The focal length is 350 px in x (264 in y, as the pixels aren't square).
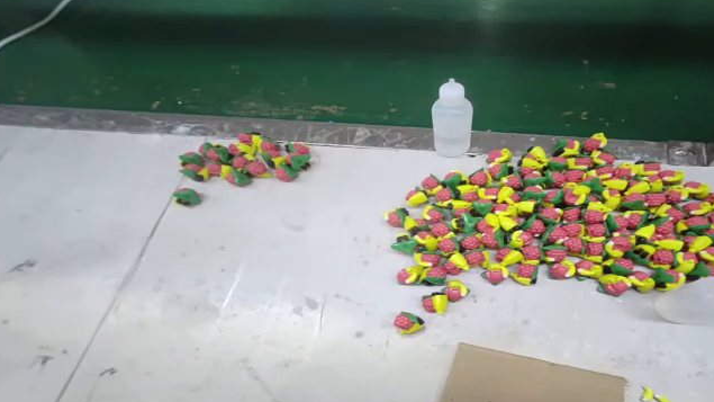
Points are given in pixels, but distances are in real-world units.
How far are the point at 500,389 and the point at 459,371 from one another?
3.5cm

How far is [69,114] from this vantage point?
1.783ft

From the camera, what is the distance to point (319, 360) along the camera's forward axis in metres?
0.268

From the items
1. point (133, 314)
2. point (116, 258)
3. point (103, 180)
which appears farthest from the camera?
point (103, 180)

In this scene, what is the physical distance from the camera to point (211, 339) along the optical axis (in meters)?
0.308

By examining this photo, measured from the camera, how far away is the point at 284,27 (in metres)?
0.572

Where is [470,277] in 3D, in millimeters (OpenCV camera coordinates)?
(96, 84, 275)

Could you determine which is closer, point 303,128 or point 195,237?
point 195,237

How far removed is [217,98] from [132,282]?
295 millimetres

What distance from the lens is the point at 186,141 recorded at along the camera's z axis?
18.32 inches

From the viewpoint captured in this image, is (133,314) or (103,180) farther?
(103,180)

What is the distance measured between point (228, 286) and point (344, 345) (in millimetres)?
132

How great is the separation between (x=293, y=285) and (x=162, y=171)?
0.230m

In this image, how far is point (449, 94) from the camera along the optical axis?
0.305 meters

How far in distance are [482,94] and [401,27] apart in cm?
17.2

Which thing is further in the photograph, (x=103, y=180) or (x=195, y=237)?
(x=103, y=180)

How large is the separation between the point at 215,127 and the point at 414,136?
0.223 metres

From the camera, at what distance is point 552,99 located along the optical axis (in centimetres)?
39.0

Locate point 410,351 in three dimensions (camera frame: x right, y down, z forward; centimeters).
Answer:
(4.0, 15.6, 25.0)

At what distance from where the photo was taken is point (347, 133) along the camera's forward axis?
41.8 centimetres

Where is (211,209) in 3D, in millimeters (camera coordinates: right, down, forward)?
(-137, 17, 400)

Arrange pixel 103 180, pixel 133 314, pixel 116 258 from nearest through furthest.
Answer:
pixel 133 314 → pixel 116 258 → pixel 103 180

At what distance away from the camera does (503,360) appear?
0.720ft
